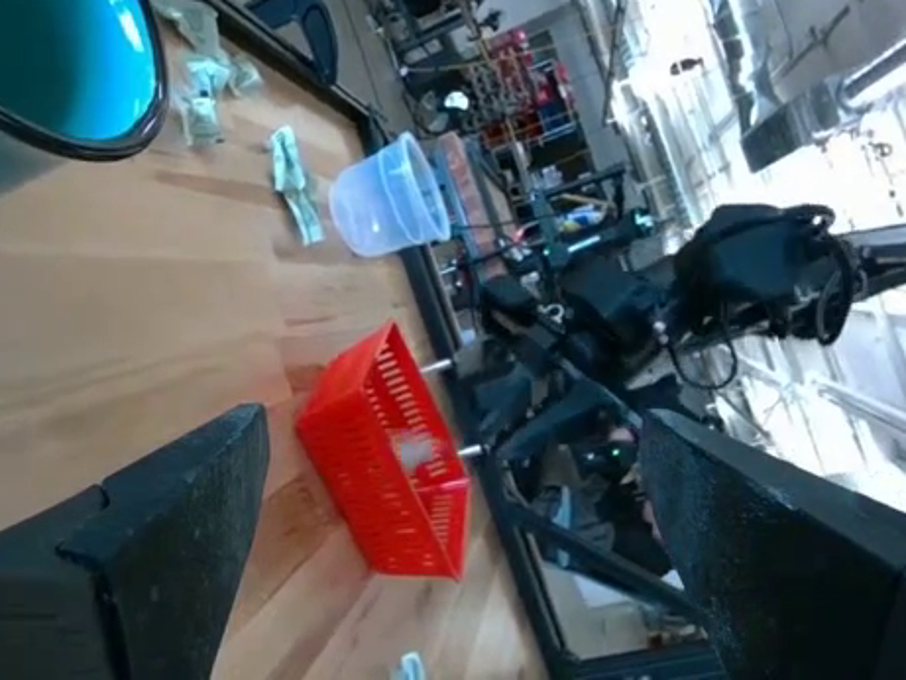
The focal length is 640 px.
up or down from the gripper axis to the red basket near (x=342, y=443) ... down
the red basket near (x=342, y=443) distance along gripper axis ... 24.3cm
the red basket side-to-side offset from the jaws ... 4.9cm to the left
